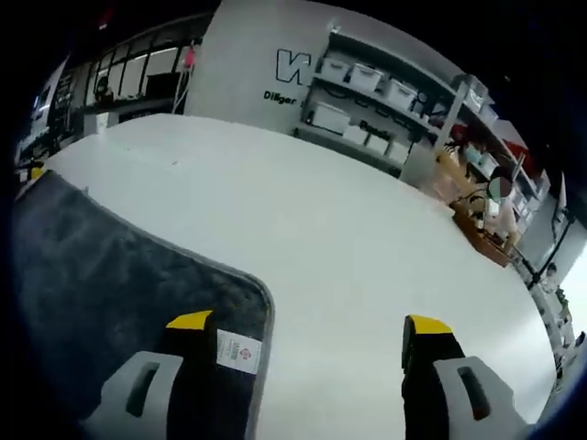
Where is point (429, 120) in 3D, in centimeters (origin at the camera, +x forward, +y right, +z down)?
(184.1, 163.3, -140.5)

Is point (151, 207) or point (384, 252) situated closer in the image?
point (151, 207)

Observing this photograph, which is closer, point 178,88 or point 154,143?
point 154,143

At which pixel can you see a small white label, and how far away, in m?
(238,351), 0.123 m

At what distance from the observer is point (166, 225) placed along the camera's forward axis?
0.20 metres

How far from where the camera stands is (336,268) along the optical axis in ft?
0.79

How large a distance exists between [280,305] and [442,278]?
1.055ft

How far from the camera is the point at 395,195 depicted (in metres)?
0.61

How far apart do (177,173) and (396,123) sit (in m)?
2.62

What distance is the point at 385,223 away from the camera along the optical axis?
399 millimetres

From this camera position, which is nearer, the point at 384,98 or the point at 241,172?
the point at 241,172

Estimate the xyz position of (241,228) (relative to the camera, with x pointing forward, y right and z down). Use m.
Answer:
(0.244, -0.081, 0.000)

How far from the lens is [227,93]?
1991 millimetres

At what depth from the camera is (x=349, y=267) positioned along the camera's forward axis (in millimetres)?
252

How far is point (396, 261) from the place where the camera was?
0.972 feet

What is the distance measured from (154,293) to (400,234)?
1.408 feet

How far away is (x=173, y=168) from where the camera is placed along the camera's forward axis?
1.027 ft

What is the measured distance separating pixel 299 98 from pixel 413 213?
2.25 metres
